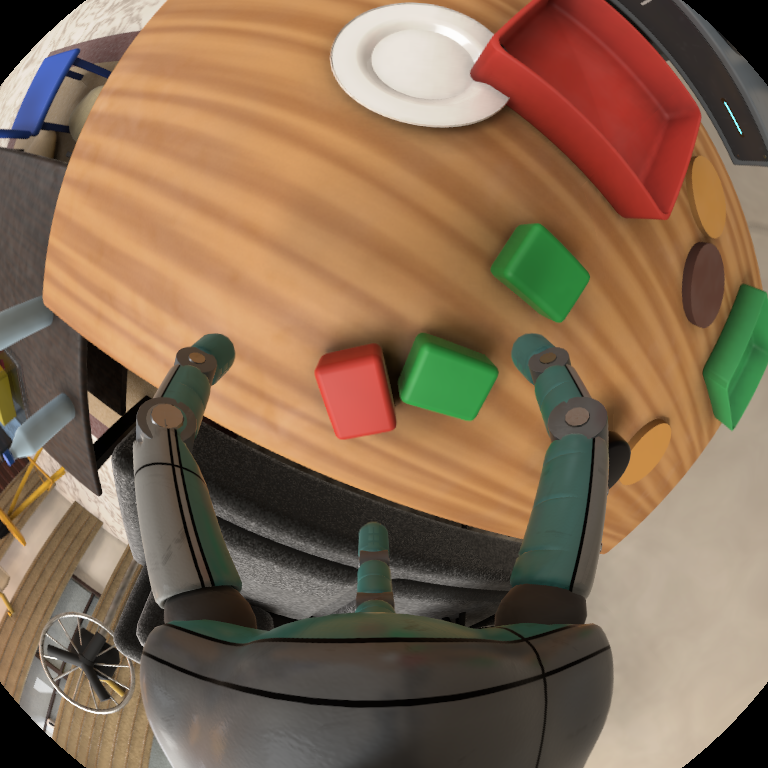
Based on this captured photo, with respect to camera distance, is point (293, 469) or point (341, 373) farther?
point (293, 469)

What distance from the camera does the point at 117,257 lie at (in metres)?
0.141

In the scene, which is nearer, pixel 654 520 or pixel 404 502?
pixel 404 502

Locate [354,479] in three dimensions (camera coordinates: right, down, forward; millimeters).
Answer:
(-24, 79, 233)

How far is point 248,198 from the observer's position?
5.41 inches

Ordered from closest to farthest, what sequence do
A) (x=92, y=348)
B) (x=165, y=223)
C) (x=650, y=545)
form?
(x=165, y=223)
(x=92, y=348)
(x=650, y=545)

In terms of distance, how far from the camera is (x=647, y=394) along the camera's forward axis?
210 mm

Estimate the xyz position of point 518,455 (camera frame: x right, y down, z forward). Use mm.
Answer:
(116, 62, 229)

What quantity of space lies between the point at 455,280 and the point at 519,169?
0.285ft

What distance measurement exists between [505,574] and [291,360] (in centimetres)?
140.7

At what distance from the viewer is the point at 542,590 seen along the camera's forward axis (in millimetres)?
39

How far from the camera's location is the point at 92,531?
59.75 inches

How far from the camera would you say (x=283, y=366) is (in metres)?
0.187

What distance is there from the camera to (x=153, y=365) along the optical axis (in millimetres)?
181

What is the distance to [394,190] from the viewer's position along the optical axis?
14.1 centimetres

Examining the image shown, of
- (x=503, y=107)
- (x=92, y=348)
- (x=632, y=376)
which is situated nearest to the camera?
(x=503, y=107)

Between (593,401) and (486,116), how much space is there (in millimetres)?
162

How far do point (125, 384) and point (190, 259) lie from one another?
117.0cm

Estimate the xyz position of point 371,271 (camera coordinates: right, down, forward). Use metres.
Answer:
(-0.007, -0.066, 0.162)

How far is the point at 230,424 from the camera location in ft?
0.675

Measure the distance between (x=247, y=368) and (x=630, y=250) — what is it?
29.9 centimetres

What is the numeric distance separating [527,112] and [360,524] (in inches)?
42.99

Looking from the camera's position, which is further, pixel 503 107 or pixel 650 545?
pixel 650 545
